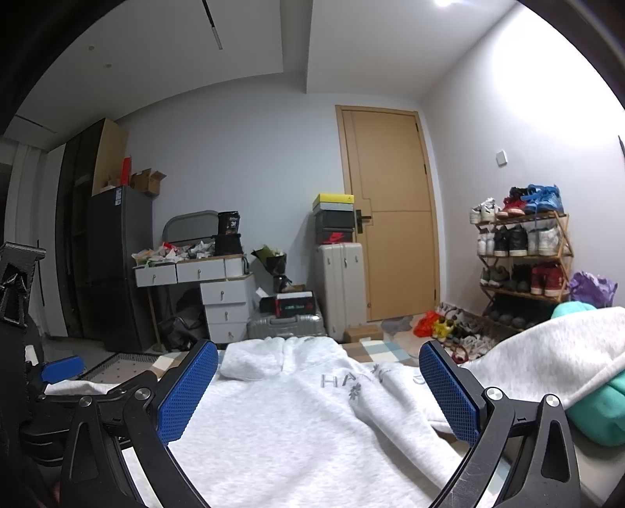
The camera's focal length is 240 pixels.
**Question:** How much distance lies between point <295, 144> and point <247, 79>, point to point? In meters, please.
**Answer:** 0.96

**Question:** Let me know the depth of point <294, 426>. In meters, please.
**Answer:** 0.32

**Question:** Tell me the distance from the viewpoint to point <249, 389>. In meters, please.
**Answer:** 0.43

